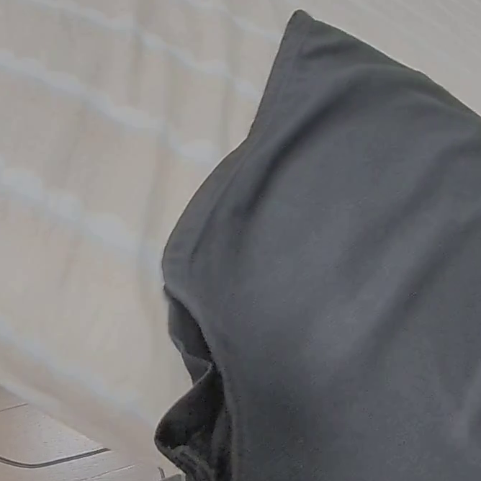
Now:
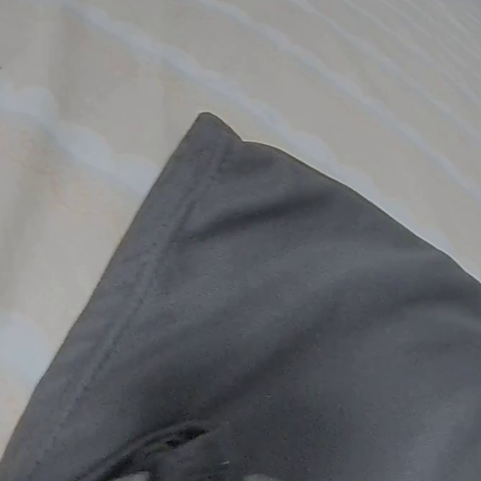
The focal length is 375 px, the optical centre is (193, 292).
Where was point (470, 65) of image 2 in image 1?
out of view
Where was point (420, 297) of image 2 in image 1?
[412, 86]
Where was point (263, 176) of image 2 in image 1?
[329, 35]
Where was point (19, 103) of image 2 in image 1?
[210, 7]
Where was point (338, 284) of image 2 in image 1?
[371, 75]
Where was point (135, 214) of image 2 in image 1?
[279, 49]
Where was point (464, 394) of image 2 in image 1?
[445, 130]
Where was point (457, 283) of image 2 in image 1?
[431, 85]
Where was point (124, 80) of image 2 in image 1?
[253, 0]
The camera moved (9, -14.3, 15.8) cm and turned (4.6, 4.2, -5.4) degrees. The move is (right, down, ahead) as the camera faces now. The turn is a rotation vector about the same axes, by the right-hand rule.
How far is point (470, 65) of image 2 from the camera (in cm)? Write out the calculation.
In image 1: out of view, so can't triangulate
Depth ≈ 32.3 cm
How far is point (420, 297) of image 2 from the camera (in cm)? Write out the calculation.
In image 1: (412, 86)
Lens distortion: too large to triangulate
Depth ≈ 14.7 cm
